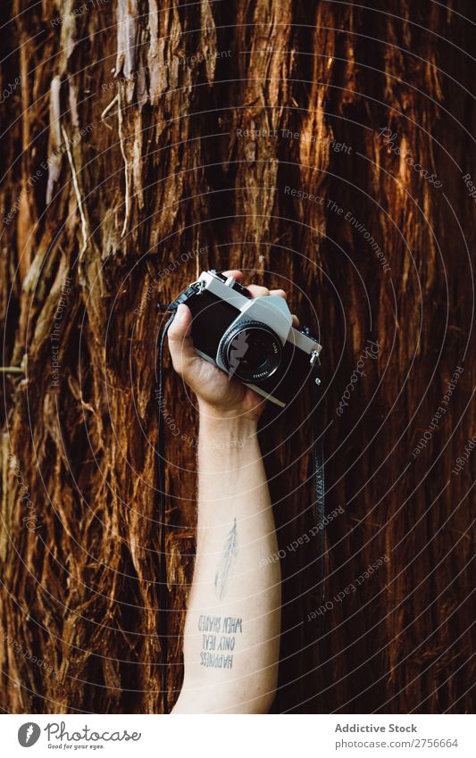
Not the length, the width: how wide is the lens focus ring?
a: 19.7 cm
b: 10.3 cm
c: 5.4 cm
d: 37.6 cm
c
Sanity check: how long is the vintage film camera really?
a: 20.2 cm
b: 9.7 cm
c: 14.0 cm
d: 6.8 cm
c
